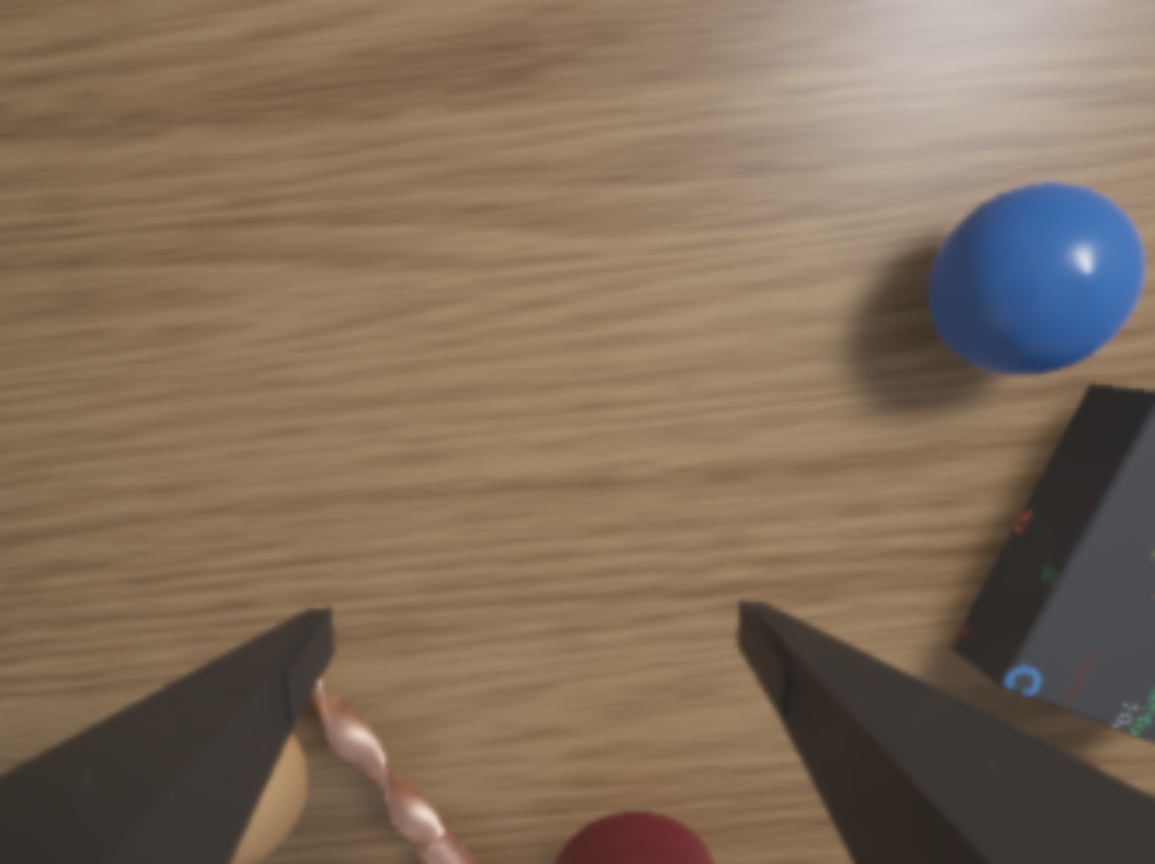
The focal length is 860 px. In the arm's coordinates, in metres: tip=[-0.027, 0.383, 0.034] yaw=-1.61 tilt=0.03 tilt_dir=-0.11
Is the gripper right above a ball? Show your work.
Ball: at (1037, 278)
Going straight down, the gripper lands at: (532, 498)
Offset right in the picture ≈ 0.106 m
Offset up in the picture ≈ 0.054 m
Picture right, in the arm's axes = (cos(yaw), sin(yaw)) = (cos(-1.61), sin(-1.61)) = (-0.039, -0.999)
Picture up, in the arm's axes = (-sin(yaw), cos(yaw)) = (0.999, -0.039)
Move = offset right × picture right + offset up × picture up = 0.106 × (-0.039, -0.999) + 0.054 × (0.999, -0.039) = (0.050, -0.108) m
New position = tip + move = (-0.027, 0.383) + (0.050, -0.108) = (0.023, 0.275) m
Length of the move = √(0.050² + (-0.108)²) = 0.119 m
Lined up (within 0.02 m)? 0.119 ≥ 0.02, so no
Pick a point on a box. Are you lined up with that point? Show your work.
Box: at (1153, 564)
Going straight down, the gripper lands at: (532, 498)
Offset right in the picture ≈ 0.150 m
Offset up in the picture ≈ -0.012 m
Picture right, in the arm's axes = (cos(yaw), sin(yaw)) = (cos(-1.61), sin(-1.61)) = (-0.039, -0.999)
Picture up, in the arm's axes = (-sin(yaw), cos(yaw)) = (0.999, -0.039)
Move = offset right × picture right + offset up × picture up = 0.150 × (-0.039, -0.999) + (-0.012) × (0.999, -0.039) = (-0.018, -0.149) m
New position = tip + move = (-0.027, 0.383) + (-0.018, -0.149) = (-0.045, 0.234) m
Length of the move = √((-0.018)² + (-0.149)²) = 0.150 m
Lined up (within 0.02 m)? 0.150 ≥ 0.02, so no
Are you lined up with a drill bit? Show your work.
Drill bit: at (432, 841)
Going straight down, the gripper lands at: (532, 498)
Offset right in the picture ≈ -0.029 m
Offset up in the picture ≈ -0.097 m
Picture right, in the arm's axes = (cos(yaw), sin(yaw)) = (cos(-1.61), sin(-1.61)) = (-0.039, -0.999)
Picture up, in the arm's axes = (-sin(yaw), cos(yaw)) = (0.999, -0.039)
Move = offset right × picture right + offset up × picture up = -0.029 × (-0.039, -0.999) + (-0.097) × (0.999, -0.039) = (-0.096, 0.033) m
New position = tip + move = (-0.027, 0.383) + (-0.096, 0.033) = (-0.123, 0.416) m
Length of the move = √((-0.096)² + 0.033²) = 0.102 m
Lined up (within 0.02 m)? 0.102 ≥ 0.02, so no
